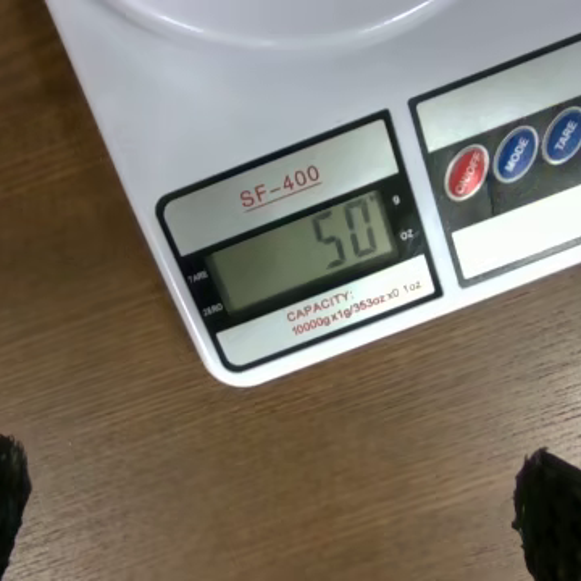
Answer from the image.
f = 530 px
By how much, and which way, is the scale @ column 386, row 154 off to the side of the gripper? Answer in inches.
Right: 1.2 in.
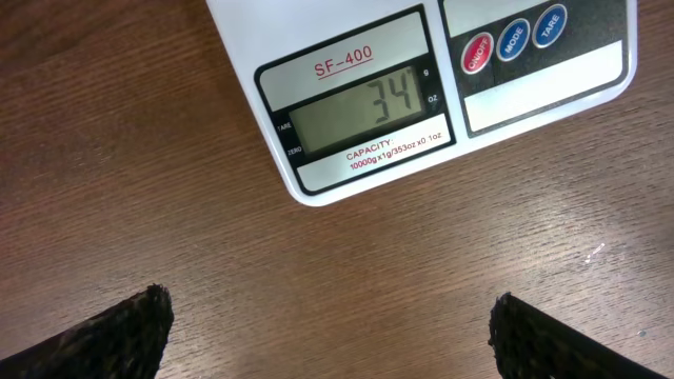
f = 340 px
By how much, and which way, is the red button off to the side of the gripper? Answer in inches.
Right: 2.2 in.
